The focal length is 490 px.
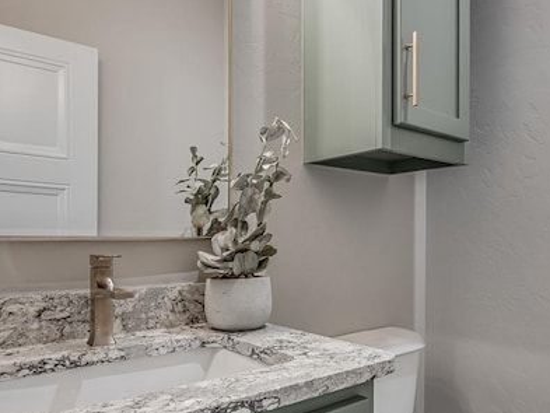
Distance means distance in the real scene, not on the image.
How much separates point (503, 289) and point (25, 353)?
4.45ft

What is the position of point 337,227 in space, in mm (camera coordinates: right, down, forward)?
(203, 68, 1524)

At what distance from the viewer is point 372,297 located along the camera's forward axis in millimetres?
1615

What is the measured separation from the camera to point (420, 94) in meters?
1.26

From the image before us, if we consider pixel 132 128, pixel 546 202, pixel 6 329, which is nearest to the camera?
pixel 6 329

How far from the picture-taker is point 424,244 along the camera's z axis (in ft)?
5.88

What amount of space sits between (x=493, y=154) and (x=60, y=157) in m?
1.30

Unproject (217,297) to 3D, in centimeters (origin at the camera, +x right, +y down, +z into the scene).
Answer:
(-12, 21, 110)

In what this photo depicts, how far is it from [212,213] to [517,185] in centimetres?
99

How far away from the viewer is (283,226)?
1.39m

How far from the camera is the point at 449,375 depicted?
66.3 inches

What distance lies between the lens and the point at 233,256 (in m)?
1.11

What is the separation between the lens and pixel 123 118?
3.88 feet

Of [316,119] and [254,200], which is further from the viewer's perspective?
[316,119]

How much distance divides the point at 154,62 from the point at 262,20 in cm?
34

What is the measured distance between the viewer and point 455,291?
168cm

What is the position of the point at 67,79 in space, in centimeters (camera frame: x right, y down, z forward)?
(-43, -27, 112)

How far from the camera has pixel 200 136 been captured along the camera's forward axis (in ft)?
4.20

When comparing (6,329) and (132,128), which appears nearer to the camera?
(6,329)

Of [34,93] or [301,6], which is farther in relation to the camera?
[301,6]

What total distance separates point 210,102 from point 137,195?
31cm

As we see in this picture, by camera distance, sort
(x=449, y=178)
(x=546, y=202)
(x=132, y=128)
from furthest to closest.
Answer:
(x=449, y=178) > (x=546, y=202) > (x=132, y=128)

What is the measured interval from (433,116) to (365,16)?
0.31 m
